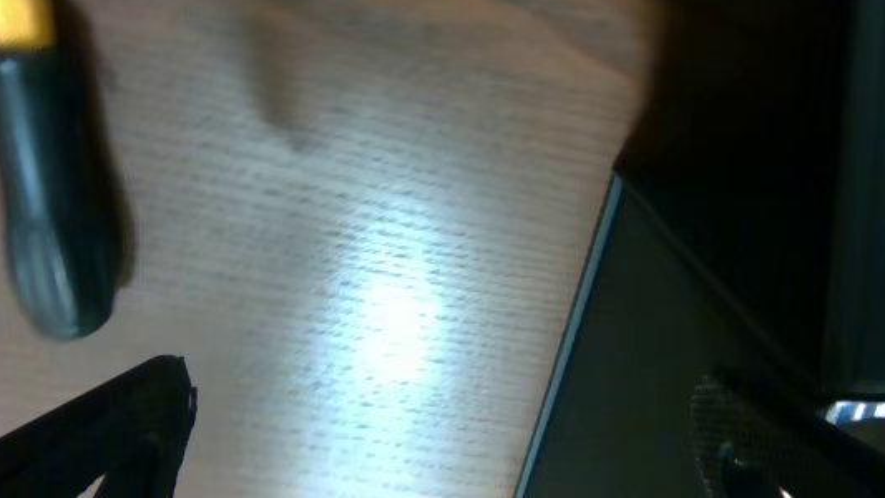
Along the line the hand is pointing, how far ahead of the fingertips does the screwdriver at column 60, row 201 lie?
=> 0.042 m
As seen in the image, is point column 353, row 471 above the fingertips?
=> no
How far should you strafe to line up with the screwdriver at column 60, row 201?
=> left 0.090 m
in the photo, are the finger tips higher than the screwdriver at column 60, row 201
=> no
